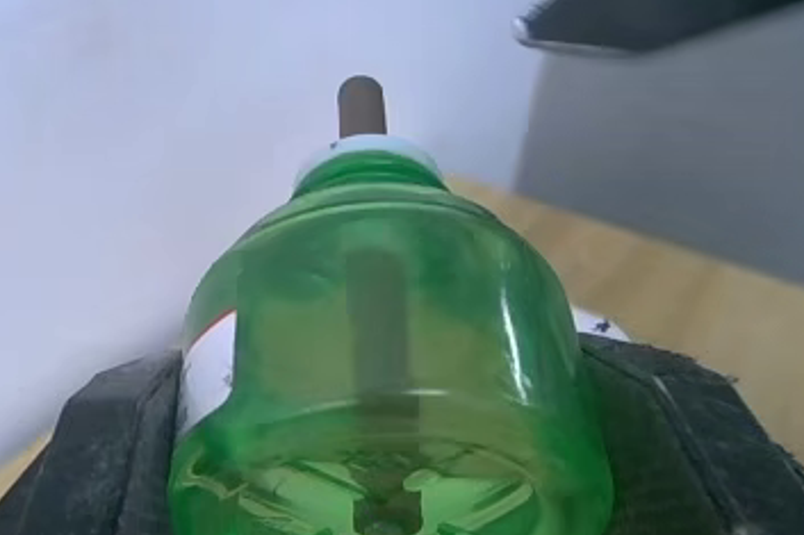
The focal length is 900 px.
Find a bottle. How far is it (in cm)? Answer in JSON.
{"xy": [388, 456], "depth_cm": 7.7}
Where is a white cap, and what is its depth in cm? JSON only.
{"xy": [351, 144], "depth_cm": 10.8}
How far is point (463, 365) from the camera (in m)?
0.076
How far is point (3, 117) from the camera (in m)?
0.274
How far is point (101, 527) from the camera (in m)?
0.066
